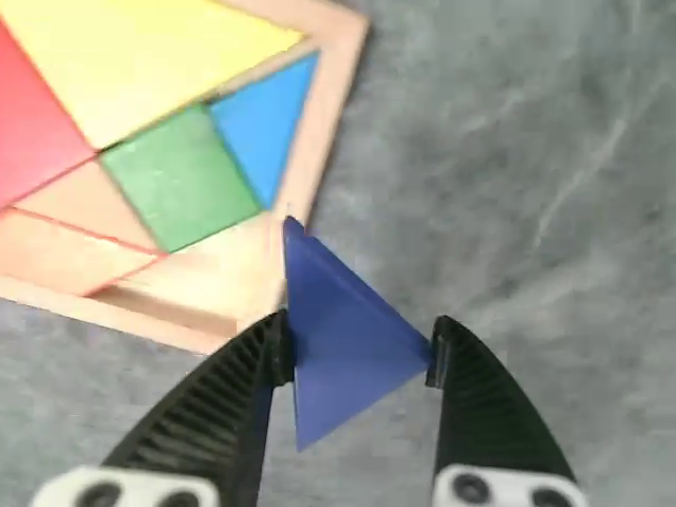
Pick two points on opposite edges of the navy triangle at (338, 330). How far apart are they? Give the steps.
Actual span ≈ 3.1 cm
Edges: (292, 333), (410, 326)
Span in pixels = √((410 - 292)² + (333 - 326)²) = 118 px
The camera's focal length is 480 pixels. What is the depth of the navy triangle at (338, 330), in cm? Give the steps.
Depth = focal length · actual span / span in pixels = 480 · 3.1 / 118 = 12.6 cm
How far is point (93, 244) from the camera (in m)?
0.16
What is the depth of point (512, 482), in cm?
7.4
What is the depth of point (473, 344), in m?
0.12
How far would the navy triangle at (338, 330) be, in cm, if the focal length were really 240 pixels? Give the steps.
Depth = focal length · actual span / span in pixels = 240 · 3.1 / 118 = 6.3 cm
